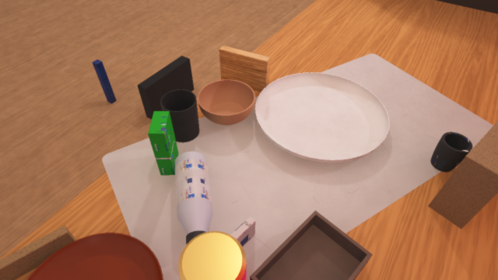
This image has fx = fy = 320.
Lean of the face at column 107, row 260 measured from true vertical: 90 degrees
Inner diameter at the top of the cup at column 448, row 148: 1.5 in
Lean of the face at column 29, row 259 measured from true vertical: 0 degrees
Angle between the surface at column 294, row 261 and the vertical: 90 degrees
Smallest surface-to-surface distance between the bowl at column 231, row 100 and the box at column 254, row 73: 1.5 in
